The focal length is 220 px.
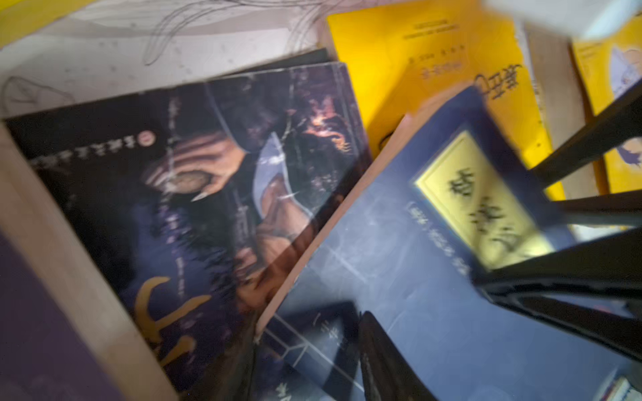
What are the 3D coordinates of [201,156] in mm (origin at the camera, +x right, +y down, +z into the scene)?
(-43, -15, 91)

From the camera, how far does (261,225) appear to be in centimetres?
9.7

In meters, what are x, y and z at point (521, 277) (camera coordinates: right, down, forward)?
(0.082, 0.029, 0.087)

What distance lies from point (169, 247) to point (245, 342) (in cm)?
4.4

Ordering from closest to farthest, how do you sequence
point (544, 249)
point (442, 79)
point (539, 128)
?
point (544, 249) → point (442, 79) → point (539, 128)

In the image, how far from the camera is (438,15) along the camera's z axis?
0.138 m

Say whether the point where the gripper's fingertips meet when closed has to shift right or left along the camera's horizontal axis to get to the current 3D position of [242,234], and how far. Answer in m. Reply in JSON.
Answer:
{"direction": "left", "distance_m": 0.026}

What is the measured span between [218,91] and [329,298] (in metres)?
0.093

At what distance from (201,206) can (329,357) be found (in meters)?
0.079

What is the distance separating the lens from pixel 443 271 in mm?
106

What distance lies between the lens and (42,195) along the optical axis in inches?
2.87

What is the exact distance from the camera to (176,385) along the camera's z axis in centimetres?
8.7

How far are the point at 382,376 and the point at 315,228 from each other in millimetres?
55

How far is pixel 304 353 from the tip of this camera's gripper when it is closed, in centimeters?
0.9

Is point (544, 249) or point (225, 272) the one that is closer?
point (225, 272)

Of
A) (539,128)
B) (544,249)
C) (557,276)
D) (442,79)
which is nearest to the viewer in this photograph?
(557,276)

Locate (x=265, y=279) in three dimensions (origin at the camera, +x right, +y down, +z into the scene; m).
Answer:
(-0.019, 0.034, 0.097)

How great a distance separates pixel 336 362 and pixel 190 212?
0.084 meters

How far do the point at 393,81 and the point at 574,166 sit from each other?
0.091 m

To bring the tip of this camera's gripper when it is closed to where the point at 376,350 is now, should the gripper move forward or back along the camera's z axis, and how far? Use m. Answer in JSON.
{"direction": "back", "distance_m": 0.023}

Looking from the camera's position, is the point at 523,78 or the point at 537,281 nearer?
the point at 537,281

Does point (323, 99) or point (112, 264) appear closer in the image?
point (112, 264)

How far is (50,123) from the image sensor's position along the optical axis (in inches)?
3.13

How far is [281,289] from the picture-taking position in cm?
9.6

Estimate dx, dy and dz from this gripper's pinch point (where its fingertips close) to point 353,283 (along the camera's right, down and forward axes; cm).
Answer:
(2.0, -1.6, 0.3)

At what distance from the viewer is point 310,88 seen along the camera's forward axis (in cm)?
10.4

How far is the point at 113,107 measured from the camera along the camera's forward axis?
0.276ft
